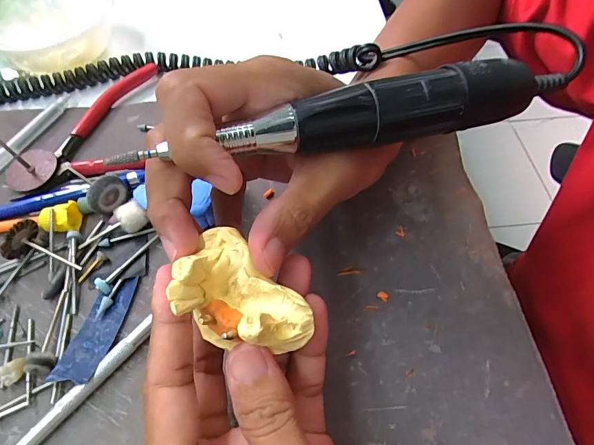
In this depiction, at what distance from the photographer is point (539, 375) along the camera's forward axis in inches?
7.73

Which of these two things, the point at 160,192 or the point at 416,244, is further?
the point at 416,244

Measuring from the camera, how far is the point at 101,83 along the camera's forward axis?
0.295 metres

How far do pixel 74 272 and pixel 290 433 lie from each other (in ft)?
0.498

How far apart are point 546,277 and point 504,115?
0.767 ft

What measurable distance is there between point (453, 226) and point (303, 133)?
132 millimetres

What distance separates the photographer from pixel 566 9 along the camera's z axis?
0.885 feet

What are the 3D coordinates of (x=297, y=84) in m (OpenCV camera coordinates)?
(0.000, -0.056, 0.156)

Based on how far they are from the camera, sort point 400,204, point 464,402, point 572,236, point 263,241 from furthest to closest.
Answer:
point 572,236 > point 400,204 > point 464,402 > point 263,241

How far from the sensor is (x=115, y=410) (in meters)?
0.182

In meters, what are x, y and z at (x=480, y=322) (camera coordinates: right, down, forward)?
(0.095, 0.052, 0.209)

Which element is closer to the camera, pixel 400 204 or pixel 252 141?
pixel 252 141

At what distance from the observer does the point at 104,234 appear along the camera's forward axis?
0.723 feet

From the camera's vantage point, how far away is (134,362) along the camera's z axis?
19.3 cm

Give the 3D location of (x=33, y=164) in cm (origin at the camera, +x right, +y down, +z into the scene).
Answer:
(-16.7, -3.7, 23.9)

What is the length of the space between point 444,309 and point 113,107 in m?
0.261

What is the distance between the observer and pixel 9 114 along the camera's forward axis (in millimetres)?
275

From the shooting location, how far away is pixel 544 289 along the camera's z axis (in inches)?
13.95

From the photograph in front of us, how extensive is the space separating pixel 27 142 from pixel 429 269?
0.899 feet

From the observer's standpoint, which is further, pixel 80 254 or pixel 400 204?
pixel 400 204

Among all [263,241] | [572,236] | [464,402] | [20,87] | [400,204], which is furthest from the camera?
[572,236]

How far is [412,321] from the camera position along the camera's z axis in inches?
8.25

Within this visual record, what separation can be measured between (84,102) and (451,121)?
0.872ft
